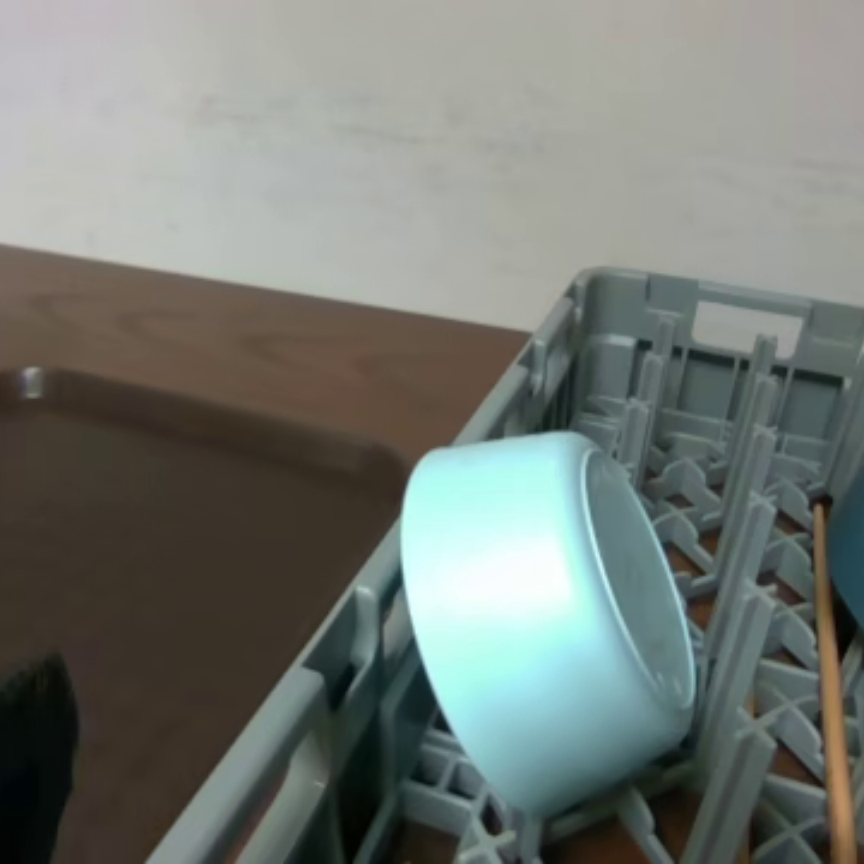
the brown serving tray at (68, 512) depth value = 388 mm
the brown serving tray lateral side vs the fingertips = Left
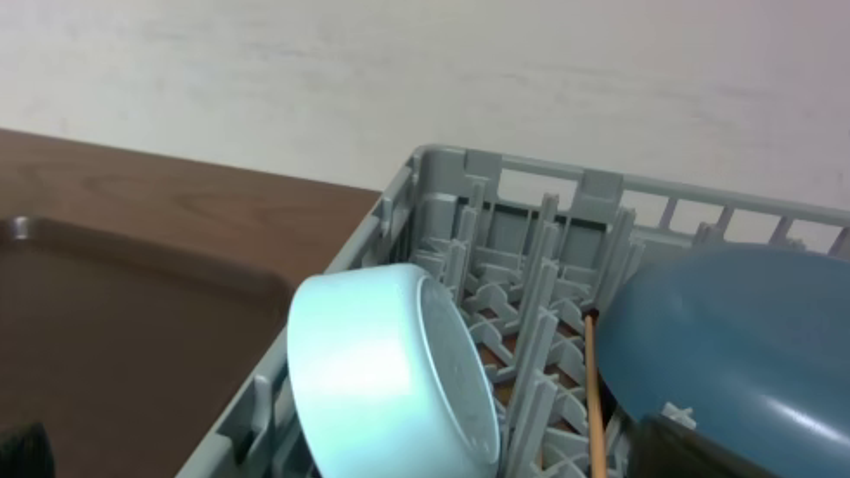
the large dark blue round dish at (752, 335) depth value = 253 mm
the large dark blue round dish lateral side vs the fingertips = Right
